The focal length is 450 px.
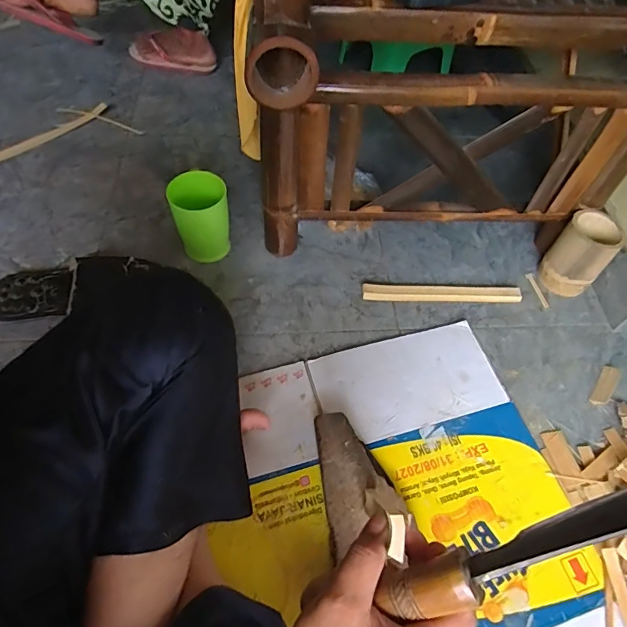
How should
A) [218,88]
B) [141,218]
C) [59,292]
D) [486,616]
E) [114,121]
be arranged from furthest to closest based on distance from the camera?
[218,88] > [114,121] > [141,218] > [59,292] > [486,616]

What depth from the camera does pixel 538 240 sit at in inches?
32.23

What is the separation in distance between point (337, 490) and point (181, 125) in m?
0.833

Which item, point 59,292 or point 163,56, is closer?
point 59,292

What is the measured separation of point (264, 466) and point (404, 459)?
0.623 ft

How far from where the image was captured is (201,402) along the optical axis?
1.464ft

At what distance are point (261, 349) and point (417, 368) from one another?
24.1 cm

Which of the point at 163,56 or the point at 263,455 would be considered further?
the point at 163,56

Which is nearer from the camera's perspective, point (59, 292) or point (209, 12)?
point (59, 292)

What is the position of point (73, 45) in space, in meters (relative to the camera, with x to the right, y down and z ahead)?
(-0.602, -0.674, 1.126)

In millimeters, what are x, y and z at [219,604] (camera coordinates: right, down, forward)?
(-91, 281, 433)

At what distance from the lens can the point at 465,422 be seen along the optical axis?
2.108ft

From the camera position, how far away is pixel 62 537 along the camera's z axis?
0.395 m

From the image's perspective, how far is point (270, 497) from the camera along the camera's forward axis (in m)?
0.576

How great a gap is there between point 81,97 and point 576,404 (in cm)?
115.5

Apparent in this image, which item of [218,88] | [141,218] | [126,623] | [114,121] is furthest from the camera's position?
[218,88]

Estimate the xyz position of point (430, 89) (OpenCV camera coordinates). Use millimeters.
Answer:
(146, -279, 559)

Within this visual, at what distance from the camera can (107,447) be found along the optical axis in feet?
1.317

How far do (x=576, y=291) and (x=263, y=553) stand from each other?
25.94 inches

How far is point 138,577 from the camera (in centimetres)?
40.3

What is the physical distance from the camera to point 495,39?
0.592m

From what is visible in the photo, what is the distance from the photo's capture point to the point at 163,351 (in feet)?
1.421

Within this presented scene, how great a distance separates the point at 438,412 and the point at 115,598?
0.451m
